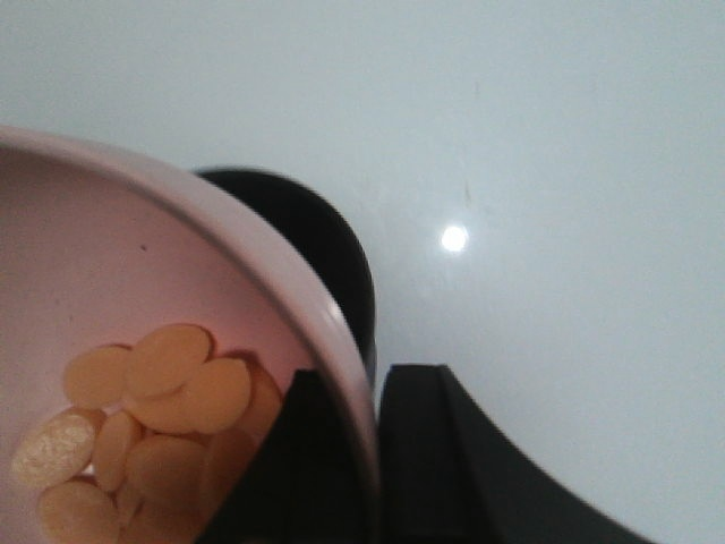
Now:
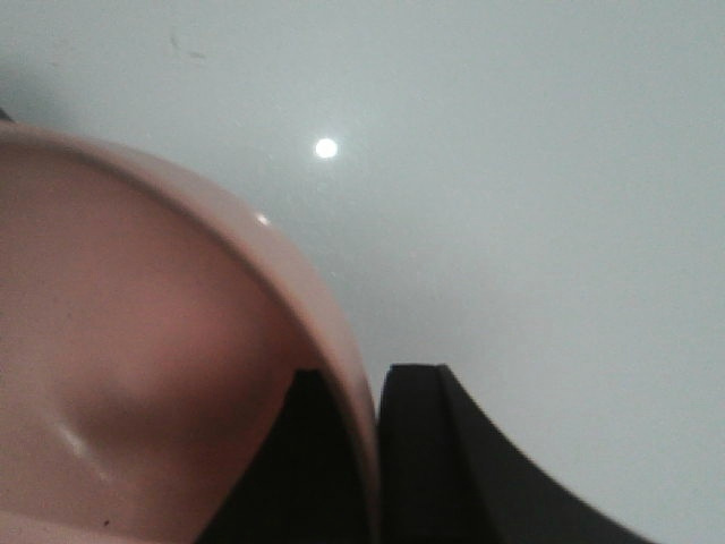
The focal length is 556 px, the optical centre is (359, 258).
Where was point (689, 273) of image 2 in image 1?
out of view
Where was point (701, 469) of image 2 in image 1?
out of view
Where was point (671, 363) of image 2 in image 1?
out of view
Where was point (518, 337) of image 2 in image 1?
out of view
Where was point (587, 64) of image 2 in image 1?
out of view
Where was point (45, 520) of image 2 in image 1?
out of view
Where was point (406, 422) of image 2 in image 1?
on the gripper
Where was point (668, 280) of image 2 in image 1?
out of view
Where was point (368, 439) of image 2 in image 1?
on the gripper
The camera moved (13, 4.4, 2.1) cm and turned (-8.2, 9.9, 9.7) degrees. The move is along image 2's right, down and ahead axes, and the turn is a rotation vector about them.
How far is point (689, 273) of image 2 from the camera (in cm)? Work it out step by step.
In image 1: out of view, so can't triangulate
Estimated depth ≈ 31.7 cm
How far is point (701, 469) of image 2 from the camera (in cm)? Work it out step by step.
In image 1: out of view, so can't triangulate
Estimated depth ≈ 28.2 cm
